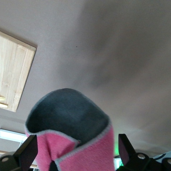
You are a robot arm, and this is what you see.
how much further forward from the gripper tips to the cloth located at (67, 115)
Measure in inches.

about 2.8 inches

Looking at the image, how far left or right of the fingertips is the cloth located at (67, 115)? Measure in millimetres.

23 millimetres to the left

